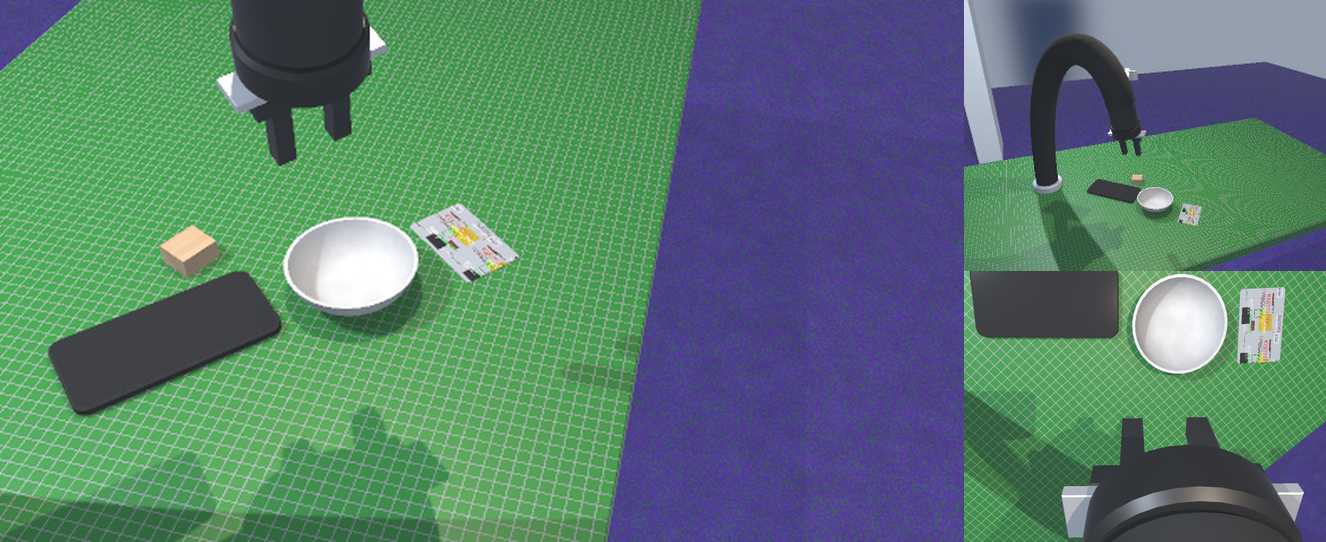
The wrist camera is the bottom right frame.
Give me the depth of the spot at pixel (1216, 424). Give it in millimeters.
I'd estimate 398 millimeters.

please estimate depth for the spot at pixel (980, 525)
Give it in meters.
It's roughly 0.394 meters from the lens.

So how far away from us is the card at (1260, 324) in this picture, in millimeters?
372 millimeters from the camera.

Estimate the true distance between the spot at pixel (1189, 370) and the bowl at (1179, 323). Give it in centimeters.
approx 5.7 centimeters

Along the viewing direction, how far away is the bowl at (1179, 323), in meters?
It's roughly 0.356 meters from the lens.

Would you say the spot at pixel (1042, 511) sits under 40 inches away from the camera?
Yep

